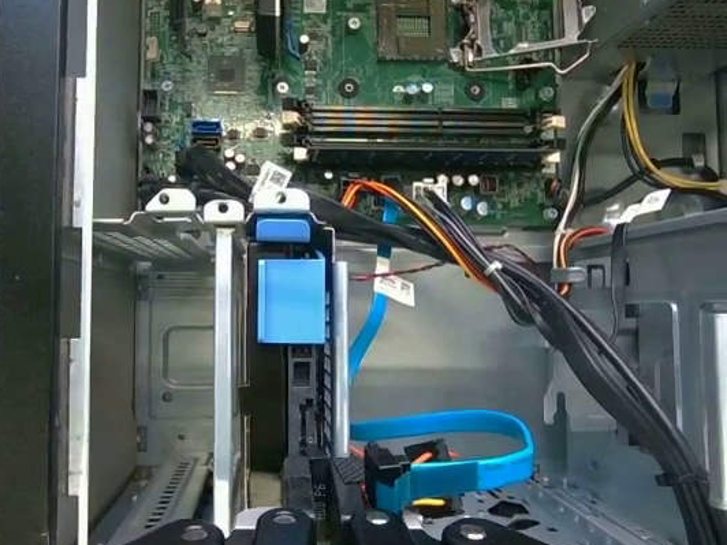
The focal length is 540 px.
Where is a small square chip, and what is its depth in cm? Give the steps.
Position in the image: (227, 70)
Endpoints: (208, 74), (245, 74)
Span in the image = 245 - 208 = 37 px
Physical span: about 2.1 cm
Depth = focal length * physical span / span in the image = 540 * 2.1 / 37 = 30.6 cm
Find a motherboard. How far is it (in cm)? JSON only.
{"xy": [299, 55], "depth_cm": 30.6}
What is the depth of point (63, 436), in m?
0.152
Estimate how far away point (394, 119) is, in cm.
30.9
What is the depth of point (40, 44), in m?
0.152
